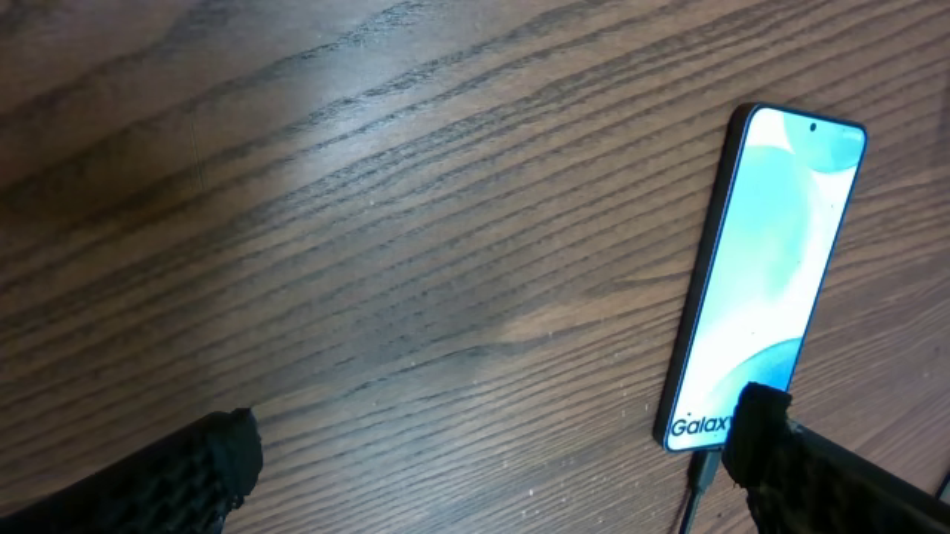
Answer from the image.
In this wrist-cam shot, is the phone at pixel (793, 150) right of the fingers?
(A) Yes (B) No
A
How much up-down offset separates the phone at pixel (793, 150) from the TCP's approach line in the tool frame?
(A) 2.9 cm down (B) 2.9 cm up
B
Estimate how much forward motion is left before the fingertips draw level with the phone at pixel (793, 150).
(A) 28.1 cm (B) 5.9 cm (C) 2.7 cm (D) 12.9 cm
D
